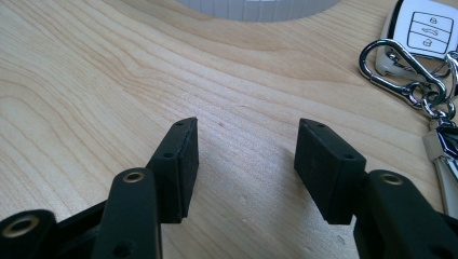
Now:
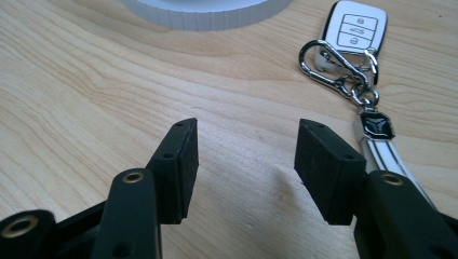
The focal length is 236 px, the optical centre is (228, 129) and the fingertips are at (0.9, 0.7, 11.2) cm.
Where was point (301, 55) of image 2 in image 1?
[364, 56]
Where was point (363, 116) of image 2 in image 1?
[440, 130]
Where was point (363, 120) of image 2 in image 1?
[442, 136]
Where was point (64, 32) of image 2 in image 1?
[98, 14]
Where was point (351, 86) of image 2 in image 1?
[422, 95]
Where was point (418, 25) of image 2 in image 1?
out of view
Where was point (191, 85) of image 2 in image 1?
[237, 81]
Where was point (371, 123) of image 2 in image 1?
[451, 140]
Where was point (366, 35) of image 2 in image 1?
[441, 36]
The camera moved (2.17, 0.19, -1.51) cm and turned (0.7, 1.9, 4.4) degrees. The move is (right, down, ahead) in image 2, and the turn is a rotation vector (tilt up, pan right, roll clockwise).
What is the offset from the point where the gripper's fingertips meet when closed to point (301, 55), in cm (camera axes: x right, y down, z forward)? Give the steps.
Match in image 1: (364, 56)
Lens distortion: small
Corrected for the turn = (364, 56) rotated by (-0.7, -1.9, -4.4) degrees = (348, 51)
Parallax in x = 348 − 301 = 47 px
Pixels from centre = 348 − 228 = 120 px
Depth = (focal length × move right − pixels from centre × move ahead) / parallax = (236 × 2.17 − 120 × (-1.51)) / 47 = (512.12 − (-181.2)) / 47 = 693.32 / 47 = 14.8 cm
Right of the camera = (x − centre x) × depth / focal length = (301 − 228) × 14.8 / 236 = 4.6 cm
Down from the camera = (y − centre y) × depth / focal length = (55 − 129) × 14.8 / 236 = -4.6 cm
From the fingertips = (right, down, depth) − fingertips = (4.6, -4.6, 14.8) − (0.9, 0.7, 11.2) = (3.7, -5.3, 3.6) cm
Would closing now pinch that exact spot? no
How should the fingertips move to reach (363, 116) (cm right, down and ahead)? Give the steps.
Match in image 1: (440, 130)
Lens distortion: small
Corrected for the turn = (440, 130) rotated by (-0.7, -1.9, -4.4) degrees = (426, 117)
Parallax in x = 426 − 363 = 63 px
Pixels from centre = 426 − 228 = 198 px
Depth = (focal length × move right − pixels from centre × move ahead) / parallax = (236 × 2.17 − 198 × (-1.51)) / 63 = (512.12 − (-298.98)) / 63 = 811.1 / 63 = 12.9 cm
Right of the camera = (x − centre x) × depth / focal length = (363 − 228) × 12.9 / 236 = 7.4 cm
Down from the camera = (y − centre y) × depth / focal length = (116 − 129) × 12.9 / 236 = -0.7 cm
From the fingertips = (right, down, depth) − fingertips = (7.4, -0.7, 12.9) − (0.9, 0.7, 11.2) = (6.5, -1.4, 1.7) cm
Would closing now pinch that exact spot? no
